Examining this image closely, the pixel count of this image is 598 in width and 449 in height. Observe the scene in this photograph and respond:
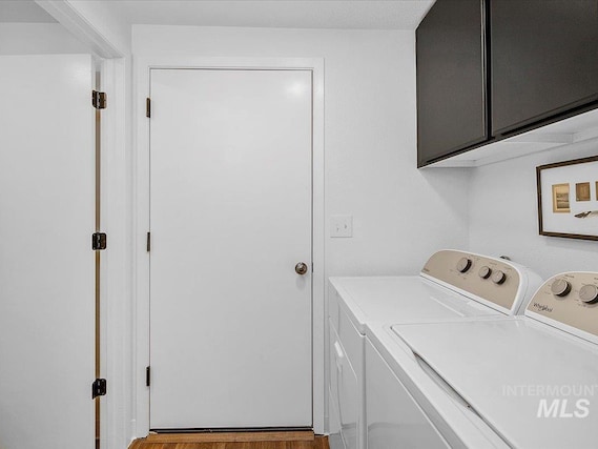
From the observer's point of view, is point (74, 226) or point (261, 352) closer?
point (74, 226)

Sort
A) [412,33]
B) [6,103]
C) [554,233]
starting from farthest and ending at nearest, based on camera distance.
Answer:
[412,33], [6,103], [554,233]

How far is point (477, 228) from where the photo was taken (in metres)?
2.04

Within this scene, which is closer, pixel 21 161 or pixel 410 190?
pixel 21 161

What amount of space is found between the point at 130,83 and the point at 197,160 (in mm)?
539

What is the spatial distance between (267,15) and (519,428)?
200 cm

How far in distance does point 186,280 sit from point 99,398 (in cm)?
72

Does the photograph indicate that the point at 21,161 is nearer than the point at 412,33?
Yes

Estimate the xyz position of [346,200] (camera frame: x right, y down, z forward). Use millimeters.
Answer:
(268, -137, 2106)

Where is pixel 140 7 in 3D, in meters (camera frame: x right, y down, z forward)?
(-0.79, -1.08, 1.84)

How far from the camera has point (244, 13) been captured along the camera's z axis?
189 cm

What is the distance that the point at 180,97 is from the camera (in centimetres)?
204

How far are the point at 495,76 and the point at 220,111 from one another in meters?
1.36

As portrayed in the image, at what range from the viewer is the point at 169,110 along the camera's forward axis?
203 centimetres

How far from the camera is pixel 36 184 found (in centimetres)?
174

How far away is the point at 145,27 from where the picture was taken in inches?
79.6

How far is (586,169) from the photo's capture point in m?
1.28

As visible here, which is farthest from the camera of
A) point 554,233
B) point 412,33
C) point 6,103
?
point 412,33

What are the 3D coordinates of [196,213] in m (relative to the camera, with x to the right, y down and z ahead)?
(-0.57, -0.06, 2.05)

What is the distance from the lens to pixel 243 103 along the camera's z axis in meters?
2.06

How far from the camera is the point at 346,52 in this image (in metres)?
2.09

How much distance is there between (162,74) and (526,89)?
68.9 inches

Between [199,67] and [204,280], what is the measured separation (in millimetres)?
1171
